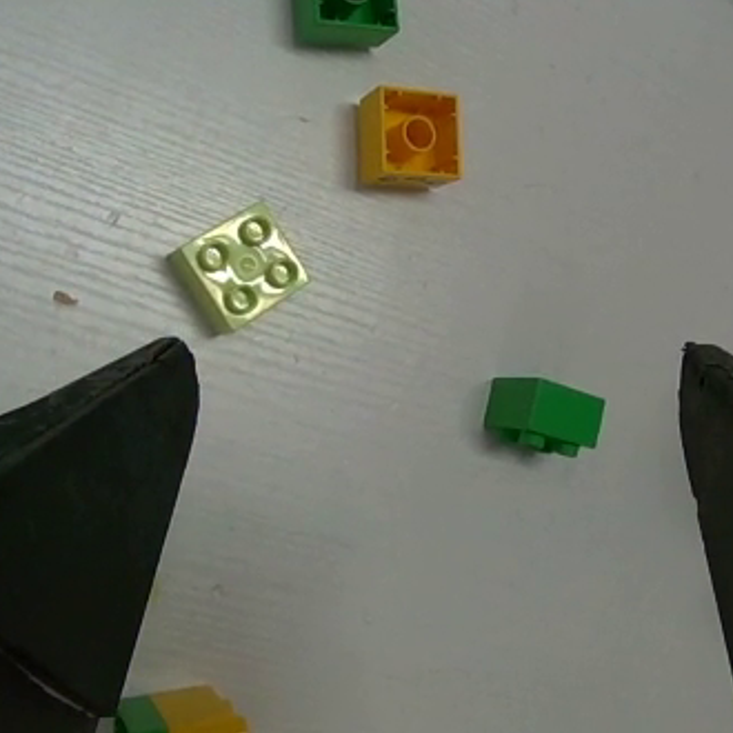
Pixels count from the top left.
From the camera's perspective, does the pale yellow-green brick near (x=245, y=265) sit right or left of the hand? left
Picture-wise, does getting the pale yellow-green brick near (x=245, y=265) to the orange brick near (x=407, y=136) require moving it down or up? up
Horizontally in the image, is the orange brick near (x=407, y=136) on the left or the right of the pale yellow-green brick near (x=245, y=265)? right
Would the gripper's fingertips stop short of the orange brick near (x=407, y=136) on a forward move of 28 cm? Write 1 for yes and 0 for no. 0
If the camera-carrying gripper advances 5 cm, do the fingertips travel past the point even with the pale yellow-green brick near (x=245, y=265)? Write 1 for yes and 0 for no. 0
